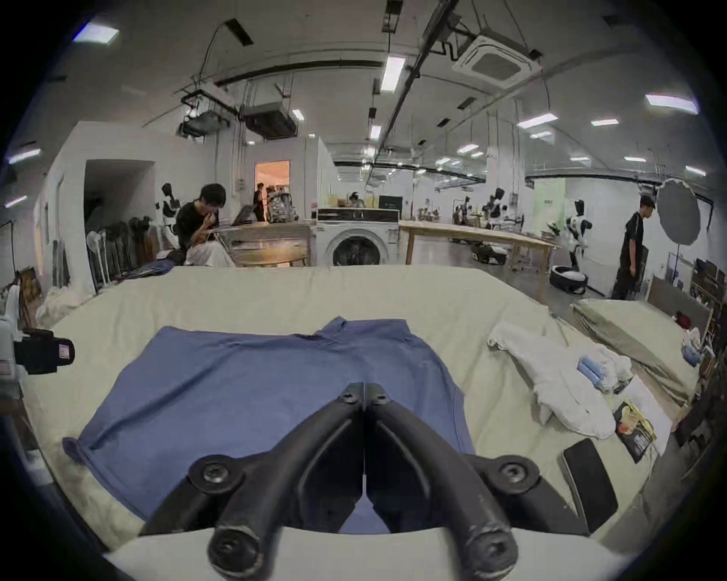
<question>For this image, determine the depth of the surface at <429, 121>.</question>
<answer>about 6.24 m</answer>
<question>Work out how far the surface at <209, 406> is from the camera's viewpoint.</question>
<answer>about 0.26 m</answer>
<question>What's the distance from my viewpoint to the surface at <484, 232>?</question>
<answer>about 1.59 m</answer>
<question>Camera-to-surface at <480, 164> range?</question>
<answer>about 6.21 m</answer>
